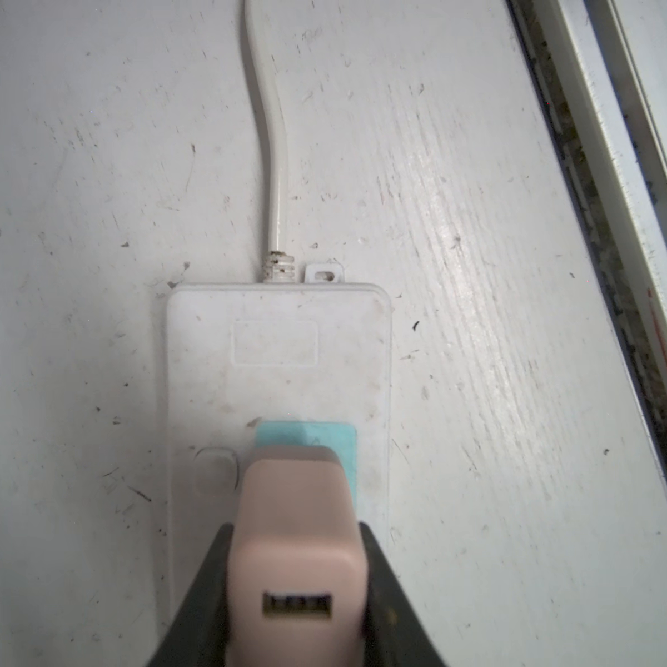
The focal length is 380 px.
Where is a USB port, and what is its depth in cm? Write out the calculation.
Position in the image: (278, 605)
Opposite edges: (262, 604), (331, 605)
Size in the image = √((331 - 262)² + (605 - 604)²) = 69 px
Real size ≈ 1.2 cm
Depth = focal length × real size / size in the image = 380 × 1.2 / 69 = 6.6 cm
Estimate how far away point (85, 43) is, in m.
0.15
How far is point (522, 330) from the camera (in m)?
0.15
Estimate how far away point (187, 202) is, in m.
0.16
